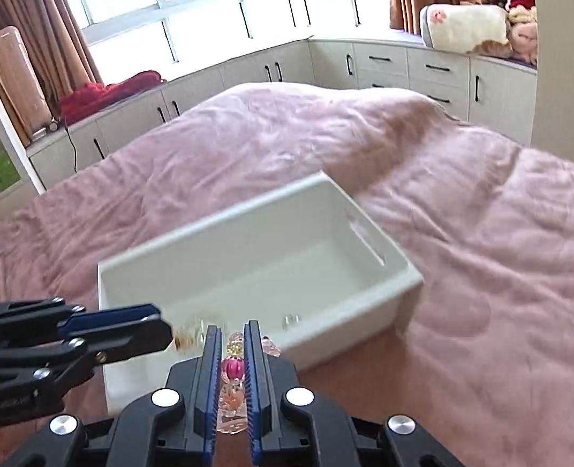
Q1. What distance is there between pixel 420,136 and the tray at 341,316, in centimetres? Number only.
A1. 51.4

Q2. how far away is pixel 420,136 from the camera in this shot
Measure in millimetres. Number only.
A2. 626

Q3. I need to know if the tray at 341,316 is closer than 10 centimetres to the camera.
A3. no

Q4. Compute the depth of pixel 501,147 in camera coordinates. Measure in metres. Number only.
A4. 0.605

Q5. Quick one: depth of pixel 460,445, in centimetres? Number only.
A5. 23.2

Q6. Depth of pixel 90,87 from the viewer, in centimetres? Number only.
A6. 130.4

